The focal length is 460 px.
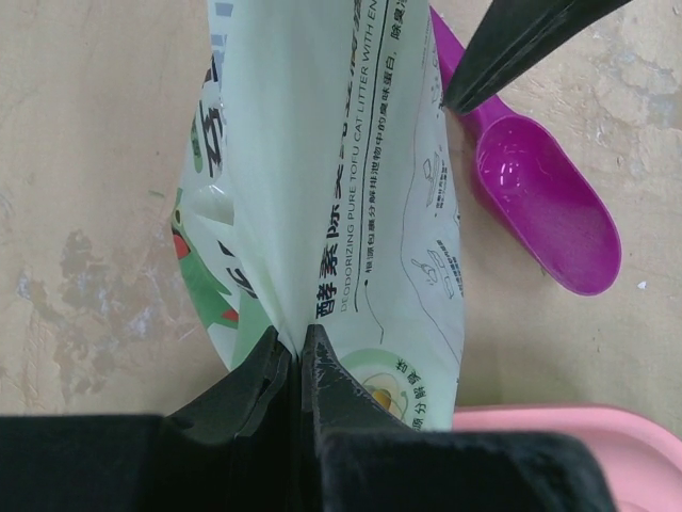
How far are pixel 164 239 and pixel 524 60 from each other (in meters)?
0.297

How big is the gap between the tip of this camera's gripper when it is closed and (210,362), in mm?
217

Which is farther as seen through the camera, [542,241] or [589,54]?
[589,54]

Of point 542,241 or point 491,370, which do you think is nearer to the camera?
point 542,241

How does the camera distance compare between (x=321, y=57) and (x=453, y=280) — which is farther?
(x=453, y=280)

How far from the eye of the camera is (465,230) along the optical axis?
1.090ft

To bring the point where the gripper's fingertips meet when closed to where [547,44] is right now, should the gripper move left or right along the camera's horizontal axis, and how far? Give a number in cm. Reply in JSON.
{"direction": "right", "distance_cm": 6.0}

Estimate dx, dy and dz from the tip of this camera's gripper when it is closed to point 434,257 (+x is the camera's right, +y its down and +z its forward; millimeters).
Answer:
(57, -26, 67)

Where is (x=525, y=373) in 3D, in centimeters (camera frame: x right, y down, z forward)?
(13.1, 8.4, 32.8)

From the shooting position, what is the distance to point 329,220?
0.457ft

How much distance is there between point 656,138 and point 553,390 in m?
0.191

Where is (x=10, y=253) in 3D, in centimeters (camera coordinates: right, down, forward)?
(-26.4, -0.2, 35.1)

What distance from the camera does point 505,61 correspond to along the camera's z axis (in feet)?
0.361

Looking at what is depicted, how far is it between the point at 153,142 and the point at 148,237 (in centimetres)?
7.3

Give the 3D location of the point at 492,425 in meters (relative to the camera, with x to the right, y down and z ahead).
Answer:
(0.079, 0.089, 0.242)

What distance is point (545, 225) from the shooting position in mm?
297

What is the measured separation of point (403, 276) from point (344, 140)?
0.231 ft

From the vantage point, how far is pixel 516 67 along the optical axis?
0.112 metres

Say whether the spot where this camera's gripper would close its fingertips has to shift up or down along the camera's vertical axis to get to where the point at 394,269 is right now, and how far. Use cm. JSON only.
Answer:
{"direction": "up", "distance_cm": 2.1}

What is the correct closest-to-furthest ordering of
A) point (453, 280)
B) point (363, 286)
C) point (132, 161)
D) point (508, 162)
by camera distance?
point (363, 286)
point (453, 280)
point (508, 162)
point (132, 161)

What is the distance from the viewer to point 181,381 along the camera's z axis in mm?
341

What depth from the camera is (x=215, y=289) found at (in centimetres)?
19.8

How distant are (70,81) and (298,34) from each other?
317 mm

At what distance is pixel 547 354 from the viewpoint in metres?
0.328

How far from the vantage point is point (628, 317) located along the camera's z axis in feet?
1.067

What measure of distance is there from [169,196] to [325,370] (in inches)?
11.12

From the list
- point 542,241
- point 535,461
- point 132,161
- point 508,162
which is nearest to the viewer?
point 535,461
